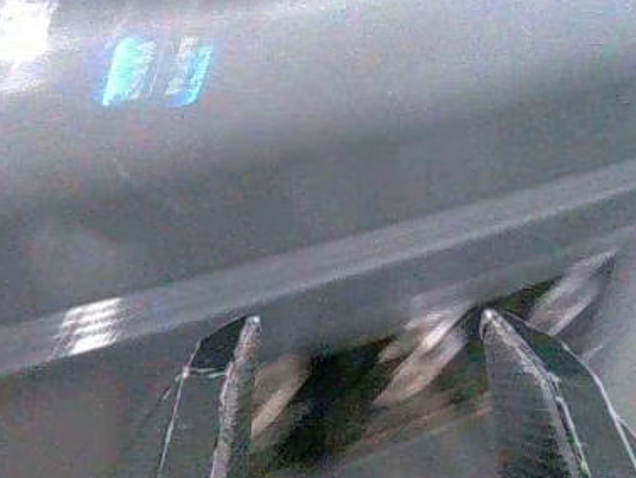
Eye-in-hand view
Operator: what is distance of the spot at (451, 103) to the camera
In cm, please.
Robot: The spot at (451, 103) sits about 14.9 cm away.
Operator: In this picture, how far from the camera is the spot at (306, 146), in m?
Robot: The spot at (306, 146) sits about 0.137 m away.
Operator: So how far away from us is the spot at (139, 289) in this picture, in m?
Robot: Roughly 0.135 m.
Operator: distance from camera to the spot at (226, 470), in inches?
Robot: 3.0 in or so.
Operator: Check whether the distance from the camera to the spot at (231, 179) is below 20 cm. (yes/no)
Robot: Yes
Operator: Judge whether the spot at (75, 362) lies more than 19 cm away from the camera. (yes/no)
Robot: No
